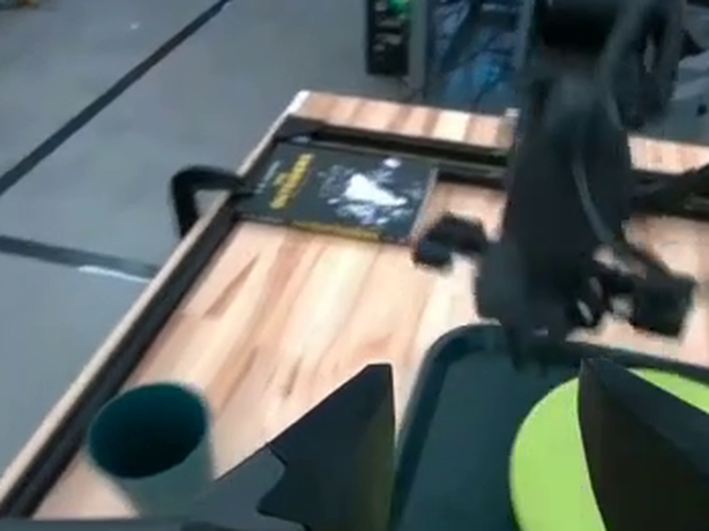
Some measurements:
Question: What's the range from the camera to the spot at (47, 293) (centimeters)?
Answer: 195.0 cm

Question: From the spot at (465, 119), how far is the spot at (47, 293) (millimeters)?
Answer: 1448 mm

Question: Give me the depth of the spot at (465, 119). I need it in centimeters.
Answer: 96.6 cm

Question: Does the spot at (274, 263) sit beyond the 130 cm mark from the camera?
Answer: No

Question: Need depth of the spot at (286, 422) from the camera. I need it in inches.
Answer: 23.1 in

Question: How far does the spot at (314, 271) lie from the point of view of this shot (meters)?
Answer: 0.735 m

